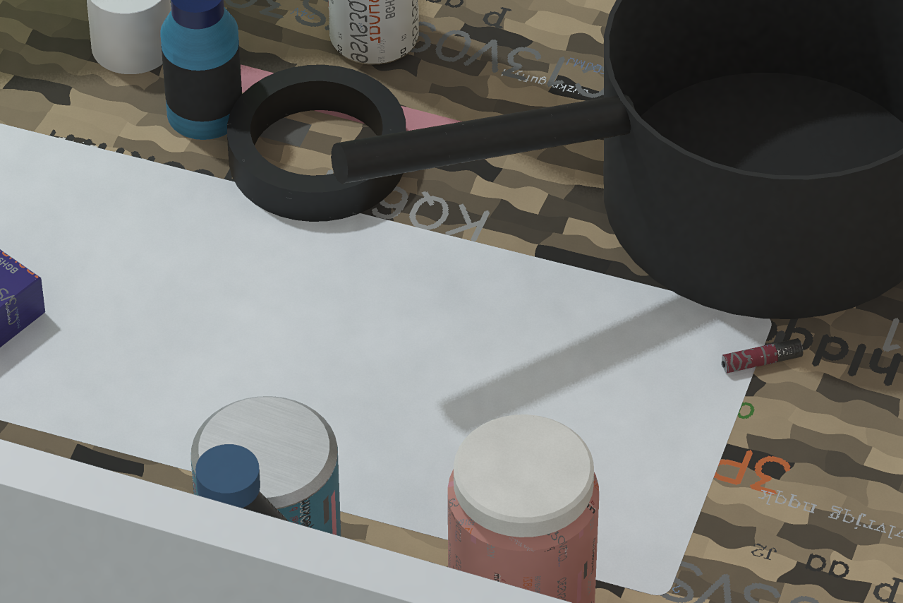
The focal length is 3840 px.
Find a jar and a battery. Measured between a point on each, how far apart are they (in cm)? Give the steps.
Jar: at (525, 508), depth ≈ 187.3 cm
Battery: at (762, 355), depth ≈ 210.2 cm
Offset in the image plane ≈ 15.2 cm
Depth offset = 210.2 - 187.3 = 22.9 cm
Total distance = √(offset in the image plane² + depth offset²) = √(15.2² + 22.9²) = 27.5 cm
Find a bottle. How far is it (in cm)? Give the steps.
Location: (200, 67)
Edges: (163, 71), (240, 66)
Span in the image = √((240 - 163)² + (71 - 66)²) = 77 px
Physical span ≈ 4.4 cm
Distance from the camera = focal length × physical span / span in the image = 3840 × 4.4 / 77 = 219.4 cm
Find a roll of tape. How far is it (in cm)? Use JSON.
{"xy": [300, 97], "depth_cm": 223.3}
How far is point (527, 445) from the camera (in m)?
1.900
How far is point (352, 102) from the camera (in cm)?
223.0
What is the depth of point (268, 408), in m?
1.945
